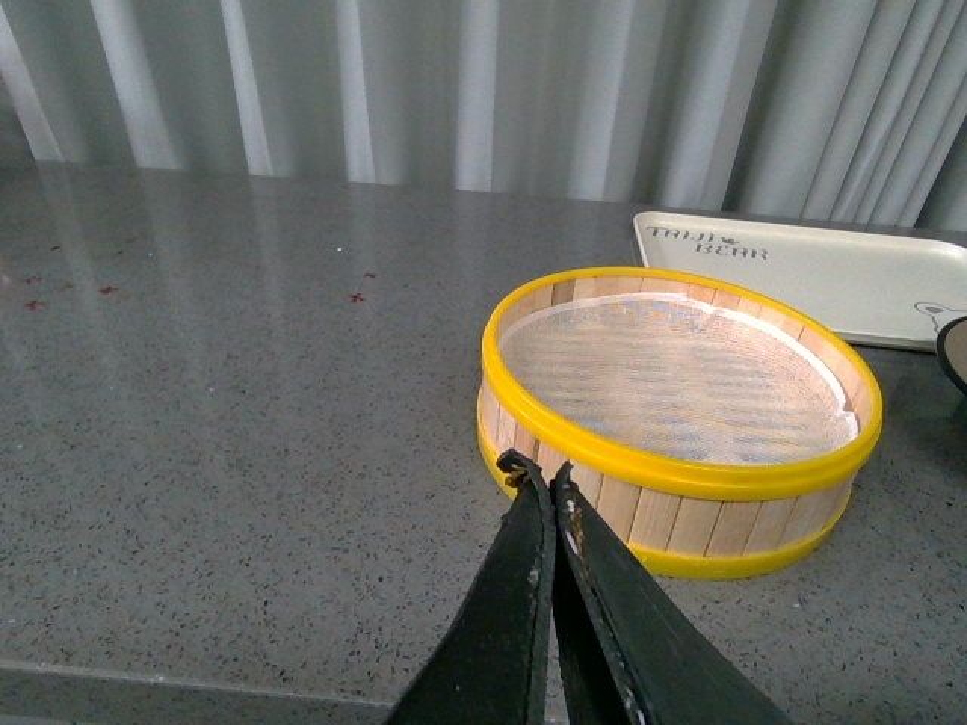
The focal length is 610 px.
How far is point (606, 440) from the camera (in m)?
0.266
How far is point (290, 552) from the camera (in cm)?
28.6
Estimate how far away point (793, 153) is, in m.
0.724
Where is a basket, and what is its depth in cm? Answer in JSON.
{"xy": [713, 517], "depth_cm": 26.6}
